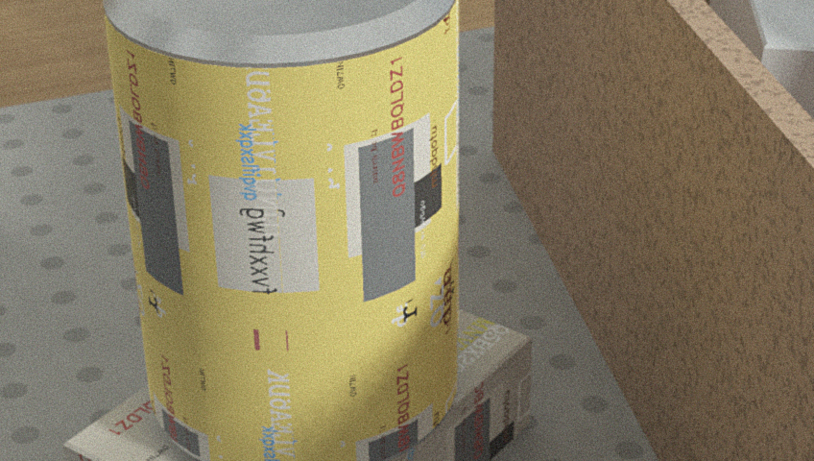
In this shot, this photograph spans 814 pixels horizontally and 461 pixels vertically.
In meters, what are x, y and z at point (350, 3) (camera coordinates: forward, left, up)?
(0.328, 0.011, 0.045)

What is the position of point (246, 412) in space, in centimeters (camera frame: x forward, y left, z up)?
(35.9, 3.5, -4.0)

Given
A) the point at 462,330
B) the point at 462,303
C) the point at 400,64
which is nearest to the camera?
the point at 400,64

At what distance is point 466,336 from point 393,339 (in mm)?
67

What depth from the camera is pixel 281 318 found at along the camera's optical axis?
344 millimetres

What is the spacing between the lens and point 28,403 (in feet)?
1.468

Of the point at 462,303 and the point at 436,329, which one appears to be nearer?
the point at 436,329

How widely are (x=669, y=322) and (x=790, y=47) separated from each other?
76mm

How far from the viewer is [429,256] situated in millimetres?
355

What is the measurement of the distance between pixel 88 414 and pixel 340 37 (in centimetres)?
16.9

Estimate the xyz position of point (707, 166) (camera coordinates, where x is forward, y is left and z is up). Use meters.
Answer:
(0.362, -0.066, 0.014)

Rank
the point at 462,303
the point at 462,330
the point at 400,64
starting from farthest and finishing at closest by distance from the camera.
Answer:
the point at 462,303 → the point at 462,330 → the point at 400,64

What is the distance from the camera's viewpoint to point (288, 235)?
334 mm

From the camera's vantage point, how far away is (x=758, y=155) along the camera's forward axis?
0.332m

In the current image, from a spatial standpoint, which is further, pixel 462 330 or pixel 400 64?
pixel 462 330

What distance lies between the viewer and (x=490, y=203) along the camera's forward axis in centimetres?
53.6

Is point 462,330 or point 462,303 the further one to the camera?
point 462,303

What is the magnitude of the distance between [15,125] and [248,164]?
285 mm

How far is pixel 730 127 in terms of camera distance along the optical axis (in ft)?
1.134

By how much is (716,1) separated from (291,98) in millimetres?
207

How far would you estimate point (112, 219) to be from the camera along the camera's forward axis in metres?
0.531

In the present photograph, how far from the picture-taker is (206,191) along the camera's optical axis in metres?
0.332

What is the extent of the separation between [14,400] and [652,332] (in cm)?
17.3
